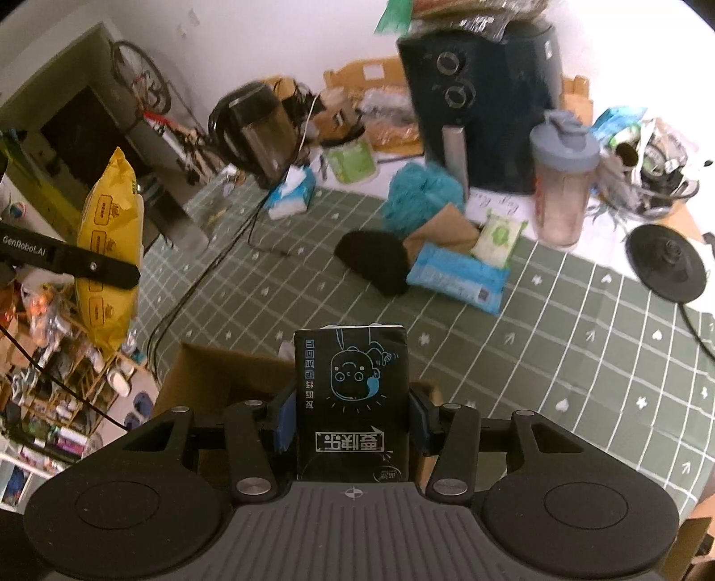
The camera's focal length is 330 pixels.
pixel (183,247) camera range	0.675 meters
pixel (431,28) distance to camera	0.339 meters
pixel (280,425) distance from lens	0.099 meters
